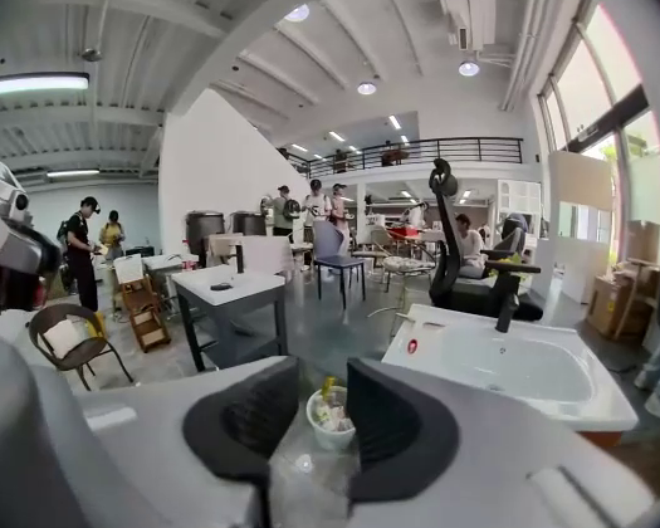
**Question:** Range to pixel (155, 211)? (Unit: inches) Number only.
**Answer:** 151.7

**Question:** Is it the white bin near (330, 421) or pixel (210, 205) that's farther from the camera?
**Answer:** pixel (210, 205)

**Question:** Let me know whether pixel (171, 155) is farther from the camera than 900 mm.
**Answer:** yep

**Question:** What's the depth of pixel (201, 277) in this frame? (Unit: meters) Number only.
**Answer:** 1.067

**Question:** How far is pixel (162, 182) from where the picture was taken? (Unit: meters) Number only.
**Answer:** 1.794

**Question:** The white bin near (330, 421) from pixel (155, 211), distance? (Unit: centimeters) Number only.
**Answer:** 601.6

